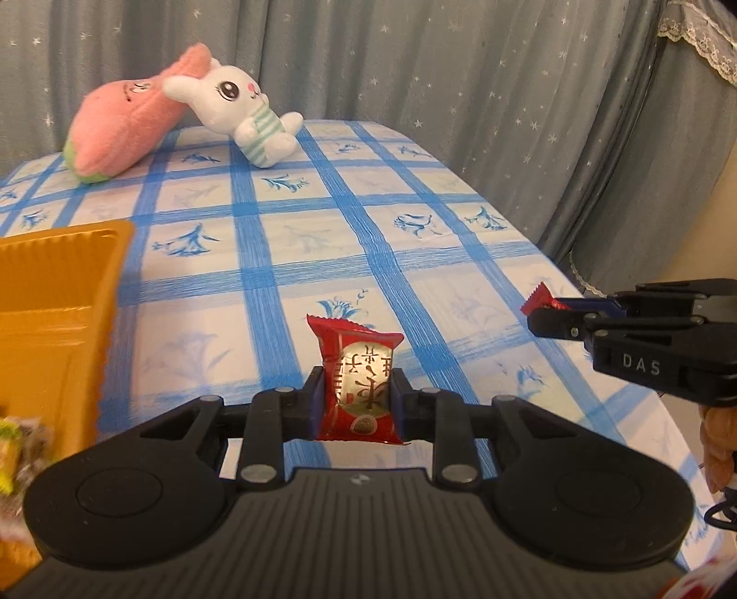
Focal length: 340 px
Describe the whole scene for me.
A table with a white cloth patterned with blue stripes and flowers stands in front of grey curtains dotted with stars. Two plush toys sit at the far end, and an orange plastic container with small wrapped items is on the left. A black gripper in front holds a red wrapped packet, and another black gripper reaches in from the right with something red at its tip.
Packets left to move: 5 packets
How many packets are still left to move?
There are 5 packets left to move.
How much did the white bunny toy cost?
Can't tell from the photo.
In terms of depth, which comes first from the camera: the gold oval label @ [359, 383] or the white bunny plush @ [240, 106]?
It looks like the gold oval label is nearer.
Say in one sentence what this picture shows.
A black gripper holds a small red packet over a table covered with a blue and white checked cloth, with plush toys at the back and a second gripper on the right.
